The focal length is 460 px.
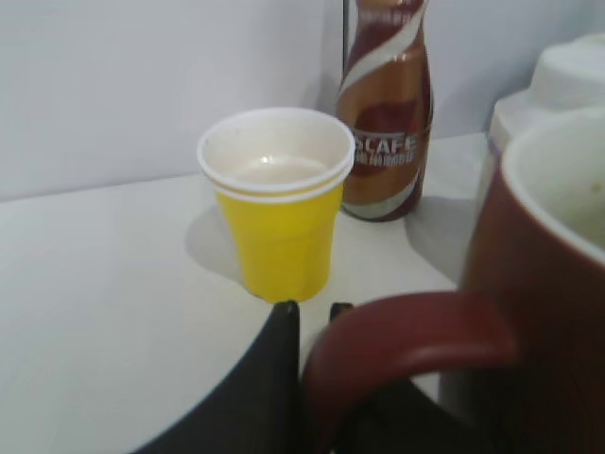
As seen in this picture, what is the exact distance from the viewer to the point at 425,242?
0.917ft

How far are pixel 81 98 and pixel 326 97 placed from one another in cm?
16.6

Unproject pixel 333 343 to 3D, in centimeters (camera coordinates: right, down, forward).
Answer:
(0.5, 2.1, 7.4)

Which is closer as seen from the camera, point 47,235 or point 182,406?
point 182,406

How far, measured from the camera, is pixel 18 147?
31.2cm

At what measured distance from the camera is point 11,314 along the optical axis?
246 millimetres

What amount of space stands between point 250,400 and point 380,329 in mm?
24

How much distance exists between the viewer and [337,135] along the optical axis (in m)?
0.227

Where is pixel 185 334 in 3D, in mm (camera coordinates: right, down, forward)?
(-58, 61, 232)

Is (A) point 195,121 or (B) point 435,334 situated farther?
(A) point 195,121

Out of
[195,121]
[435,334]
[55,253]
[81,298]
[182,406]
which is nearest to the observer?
[435,334]

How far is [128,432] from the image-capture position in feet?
0.633

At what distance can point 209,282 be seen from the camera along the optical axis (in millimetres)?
260

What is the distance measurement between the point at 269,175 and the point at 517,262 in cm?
18.0

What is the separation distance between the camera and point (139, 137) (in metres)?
0.327

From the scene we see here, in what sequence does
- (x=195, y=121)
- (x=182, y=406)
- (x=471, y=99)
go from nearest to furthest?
(x=182, y=406) < (x=195, y=121) < (x=471, y=99)

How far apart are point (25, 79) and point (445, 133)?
0.998 feet

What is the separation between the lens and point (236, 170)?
235 mm

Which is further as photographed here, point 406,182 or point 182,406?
point 406,182

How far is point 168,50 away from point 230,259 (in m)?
0.140

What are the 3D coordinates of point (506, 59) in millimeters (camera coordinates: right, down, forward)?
(156, -117, 360)

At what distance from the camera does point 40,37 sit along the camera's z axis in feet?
0.911

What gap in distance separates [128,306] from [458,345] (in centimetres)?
21.7
